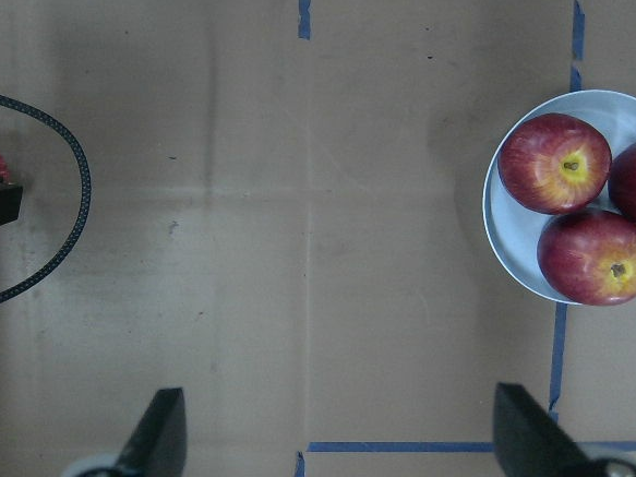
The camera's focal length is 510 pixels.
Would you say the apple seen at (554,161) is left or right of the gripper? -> Hmm, right.
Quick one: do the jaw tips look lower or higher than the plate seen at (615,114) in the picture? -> In the picture, the jaw tips appear lower than the plate seen at (615,114).
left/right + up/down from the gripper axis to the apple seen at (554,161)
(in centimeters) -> Move the gripper 17.6 cm to the right and 7.6 cm up.
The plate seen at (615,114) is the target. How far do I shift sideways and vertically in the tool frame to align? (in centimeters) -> The sideways and vertical offset from the gripper's axis to the plate seen at (615,114) is 25.7 cm to the right and 11.7 cm up.
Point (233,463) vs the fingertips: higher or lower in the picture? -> Point (233,463) is lower in the picture.
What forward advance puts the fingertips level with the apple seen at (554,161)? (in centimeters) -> Something like 22.6 cm.
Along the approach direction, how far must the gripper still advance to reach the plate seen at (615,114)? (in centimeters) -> About 28.8 cm along the axis.
